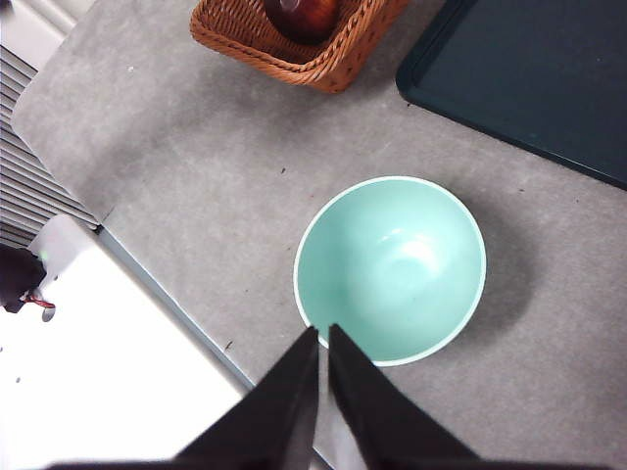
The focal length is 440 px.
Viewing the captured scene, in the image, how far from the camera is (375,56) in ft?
1.318

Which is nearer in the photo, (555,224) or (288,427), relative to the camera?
(288,427)

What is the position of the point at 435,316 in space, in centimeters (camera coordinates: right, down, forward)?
(7.4, 5.4, 28.8)

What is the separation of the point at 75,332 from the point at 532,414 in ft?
1.318

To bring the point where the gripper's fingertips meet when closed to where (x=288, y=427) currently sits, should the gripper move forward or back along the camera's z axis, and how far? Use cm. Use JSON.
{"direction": "back", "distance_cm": 4.8}

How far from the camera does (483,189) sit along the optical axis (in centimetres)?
31.8

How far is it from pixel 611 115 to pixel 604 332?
0.475 feet

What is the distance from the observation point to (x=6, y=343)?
1.548ft

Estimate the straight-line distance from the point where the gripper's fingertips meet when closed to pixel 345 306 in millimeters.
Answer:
192

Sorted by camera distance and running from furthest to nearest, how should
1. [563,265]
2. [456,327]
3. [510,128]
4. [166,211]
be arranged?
[166,211] > [510,128] > [563,265] > [456,327]

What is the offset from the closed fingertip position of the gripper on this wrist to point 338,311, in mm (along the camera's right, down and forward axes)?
(11, 25, 183)

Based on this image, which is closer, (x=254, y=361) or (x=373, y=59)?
(x=254, y=361)

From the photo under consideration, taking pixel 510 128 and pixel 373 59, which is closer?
pixel 510 128

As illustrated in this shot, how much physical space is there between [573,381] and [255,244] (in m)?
0.251

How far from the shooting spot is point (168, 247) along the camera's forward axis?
425 mm

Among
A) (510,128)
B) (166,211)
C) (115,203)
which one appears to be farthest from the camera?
(115,203)

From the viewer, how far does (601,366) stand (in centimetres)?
25.2

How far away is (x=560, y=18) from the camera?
1.099 ft

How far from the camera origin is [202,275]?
15.58 inches

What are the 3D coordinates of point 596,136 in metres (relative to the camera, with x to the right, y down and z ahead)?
(0.182, -0.065, 0.295)

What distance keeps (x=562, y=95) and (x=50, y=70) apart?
0.671 metres

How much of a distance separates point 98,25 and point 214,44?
1.106 ft

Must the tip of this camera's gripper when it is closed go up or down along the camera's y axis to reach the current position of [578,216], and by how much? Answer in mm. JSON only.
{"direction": "up", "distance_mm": 40}

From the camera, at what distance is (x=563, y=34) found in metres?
0.329

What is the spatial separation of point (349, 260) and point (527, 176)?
0.137 metres

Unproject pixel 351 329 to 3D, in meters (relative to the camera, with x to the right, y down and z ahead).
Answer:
(0.020, 0.064, 0.296)

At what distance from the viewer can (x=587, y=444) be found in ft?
0.796
